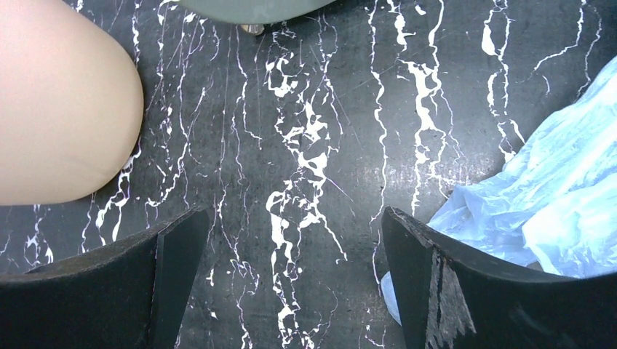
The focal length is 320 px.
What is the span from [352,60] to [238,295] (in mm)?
243

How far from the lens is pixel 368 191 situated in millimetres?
271

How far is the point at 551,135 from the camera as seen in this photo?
181 millimetres

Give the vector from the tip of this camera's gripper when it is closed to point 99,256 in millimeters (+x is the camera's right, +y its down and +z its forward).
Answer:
(-51, 4, -62)

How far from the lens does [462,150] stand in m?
0.252

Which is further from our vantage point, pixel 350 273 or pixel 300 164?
pixel 300 164

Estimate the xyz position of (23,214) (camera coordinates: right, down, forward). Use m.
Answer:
(-0.362, 0.047, 0.396)

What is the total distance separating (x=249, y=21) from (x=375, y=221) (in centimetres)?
20.3

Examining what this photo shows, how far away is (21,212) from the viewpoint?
398 mm

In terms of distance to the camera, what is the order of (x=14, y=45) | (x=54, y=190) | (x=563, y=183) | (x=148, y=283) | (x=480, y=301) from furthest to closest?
(x=54, y=190) > (x=14, y=45) > (x=563, y=183) > (x=148, y=283) > (x=480, y=301)

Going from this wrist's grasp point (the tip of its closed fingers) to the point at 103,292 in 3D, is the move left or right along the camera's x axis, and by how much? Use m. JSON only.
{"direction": "left", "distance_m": 0.041}

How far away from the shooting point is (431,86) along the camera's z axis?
0.266 meters

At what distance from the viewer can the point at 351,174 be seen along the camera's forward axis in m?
0.277

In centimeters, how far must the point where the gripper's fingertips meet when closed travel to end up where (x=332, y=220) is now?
13.2

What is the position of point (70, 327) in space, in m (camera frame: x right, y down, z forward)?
(-0.049, 0.031, 0.064)

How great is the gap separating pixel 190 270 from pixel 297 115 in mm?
199

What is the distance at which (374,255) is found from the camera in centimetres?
26.3

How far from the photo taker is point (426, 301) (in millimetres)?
98

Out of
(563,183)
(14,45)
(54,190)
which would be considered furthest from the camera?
(54,190)

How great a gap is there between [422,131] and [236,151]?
0.576 ft

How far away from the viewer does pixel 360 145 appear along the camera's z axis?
278mm

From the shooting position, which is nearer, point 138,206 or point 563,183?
point 563,183

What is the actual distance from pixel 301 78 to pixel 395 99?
92 millimetres

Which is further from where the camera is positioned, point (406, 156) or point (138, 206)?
point (138, 206)

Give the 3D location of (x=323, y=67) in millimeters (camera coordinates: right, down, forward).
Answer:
(14, -104, 298)

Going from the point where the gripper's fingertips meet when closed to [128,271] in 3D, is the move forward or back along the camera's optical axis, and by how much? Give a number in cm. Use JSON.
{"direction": "back", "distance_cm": 6.4}

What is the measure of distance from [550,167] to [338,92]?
0.173 m
